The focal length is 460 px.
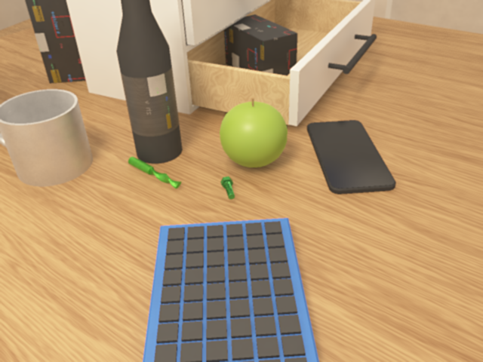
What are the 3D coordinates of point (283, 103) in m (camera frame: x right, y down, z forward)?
(0.056, -0.104, 0.622)

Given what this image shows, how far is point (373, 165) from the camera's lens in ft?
1.802

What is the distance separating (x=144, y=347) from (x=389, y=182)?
319 mm

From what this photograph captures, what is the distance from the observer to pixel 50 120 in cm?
51.1

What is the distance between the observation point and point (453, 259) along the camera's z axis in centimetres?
43.4

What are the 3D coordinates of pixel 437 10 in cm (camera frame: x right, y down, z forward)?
(114.5, -99.5, 270.7)

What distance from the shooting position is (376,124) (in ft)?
2.117

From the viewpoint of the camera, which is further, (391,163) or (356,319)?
(391,163)

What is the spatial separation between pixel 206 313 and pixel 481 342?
0.216 metres

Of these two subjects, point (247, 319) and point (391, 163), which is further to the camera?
point (391, 163)

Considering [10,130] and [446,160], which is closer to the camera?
[10,130]

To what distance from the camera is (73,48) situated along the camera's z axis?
2.526 feet

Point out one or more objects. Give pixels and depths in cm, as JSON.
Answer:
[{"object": "phone", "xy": [349, 157], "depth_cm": 56.4}, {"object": "box", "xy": [260, 46], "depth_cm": 69.5}]

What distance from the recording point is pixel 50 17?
0.738 m

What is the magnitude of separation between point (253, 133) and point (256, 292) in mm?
197

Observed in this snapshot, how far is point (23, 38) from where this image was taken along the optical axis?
1.004 meters

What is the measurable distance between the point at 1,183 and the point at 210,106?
296mm

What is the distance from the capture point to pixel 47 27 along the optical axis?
0.746 meters
